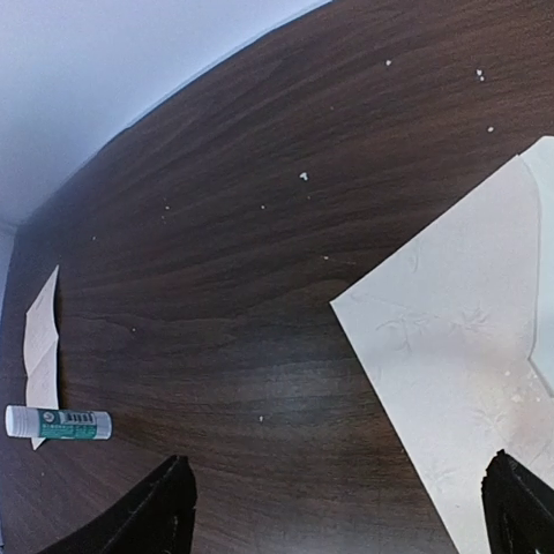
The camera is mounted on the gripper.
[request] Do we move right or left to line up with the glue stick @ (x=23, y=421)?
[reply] It's left for the glue stick @ (x=23, y=421).
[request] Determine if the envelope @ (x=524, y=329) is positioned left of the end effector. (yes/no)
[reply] No
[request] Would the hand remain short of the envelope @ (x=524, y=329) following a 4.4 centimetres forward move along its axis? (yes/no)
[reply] Yes
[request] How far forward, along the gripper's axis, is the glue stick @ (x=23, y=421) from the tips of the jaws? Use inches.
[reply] About 3.3 inches.
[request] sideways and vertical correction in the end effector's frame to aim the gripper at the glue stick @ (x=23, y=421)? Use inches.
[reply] It's 8.9 inches left and 3.7 inches down in the gripper's frame.
